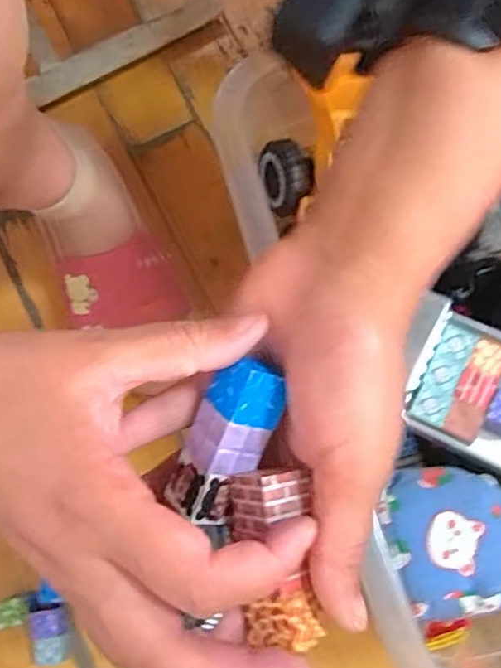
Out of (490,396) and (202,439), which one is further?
(490,396)

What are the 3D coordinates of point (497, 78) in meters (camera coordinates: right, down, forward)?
(0.078, -0.080, 0.194)

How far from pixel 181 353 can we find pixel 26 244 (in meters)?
0.443

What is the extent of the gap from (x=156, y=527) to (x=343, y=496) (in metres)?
0.060

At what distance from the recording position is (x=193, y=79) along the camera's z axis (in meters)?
0.625

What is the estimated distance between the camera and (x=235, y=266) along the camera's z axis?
570 mm

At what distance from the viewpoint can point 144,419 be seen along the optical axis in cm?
22.7

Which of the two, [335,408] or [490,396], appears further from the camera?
[490,396]

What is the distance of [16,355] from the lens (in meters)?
0.203

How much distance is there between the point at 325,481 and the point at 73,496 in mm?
79

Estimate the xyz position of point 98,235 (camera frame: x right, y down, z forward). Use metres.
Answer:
(-0.115, -0.074, 0.467)

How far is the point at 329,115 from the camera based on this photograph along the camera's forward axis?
1.124ft

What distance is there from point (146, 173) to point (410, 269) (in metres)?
0.451

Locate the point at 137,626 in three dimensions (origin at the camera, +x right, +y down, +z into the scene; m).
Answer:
(-0.034, 0.088, 0.183)

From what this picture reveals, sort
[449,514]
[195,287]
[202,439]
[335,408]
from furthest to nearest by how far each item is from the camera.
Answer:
1. [195,287]
2. [449,514]
3. [202,439]
4. [335,408]

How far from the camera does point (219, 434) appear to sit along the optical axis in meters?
0.214

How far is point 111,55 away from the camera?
61.2 centimetres

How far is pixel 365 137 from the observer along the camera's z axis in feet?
0.699

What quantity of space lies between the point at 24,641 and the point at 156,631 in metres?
0.382

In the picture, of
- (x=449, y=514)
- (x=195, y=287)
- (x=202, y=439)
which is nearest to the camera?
(x=202, y=439)

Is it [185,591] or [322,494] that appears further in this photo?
[322,494]

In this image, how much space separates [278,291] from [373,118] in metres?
0.068

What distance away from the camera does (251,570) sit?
17.8 centimetres
